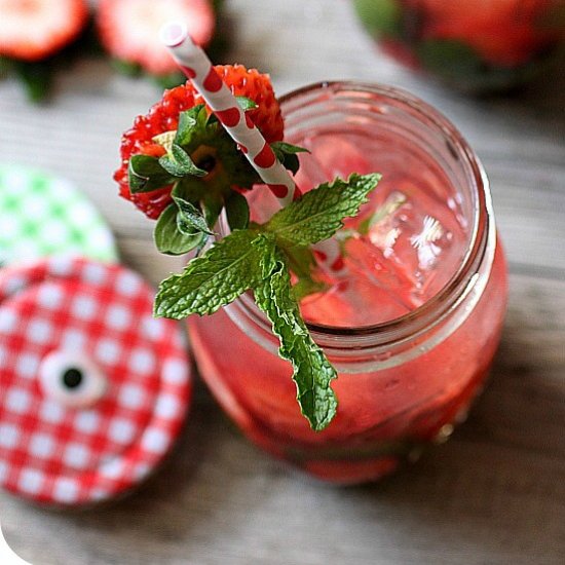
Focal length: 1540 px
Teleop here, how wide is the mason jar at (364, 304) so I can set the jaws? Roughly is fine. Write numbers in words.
three inches
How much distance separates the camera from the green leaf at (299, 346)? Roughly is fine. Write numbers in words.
fourteen inches
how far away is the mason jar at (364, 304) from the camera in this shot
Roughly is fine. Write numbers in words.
sixteen inches
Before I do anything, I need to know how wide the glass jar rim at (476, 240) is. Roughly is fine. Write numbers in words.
three inches
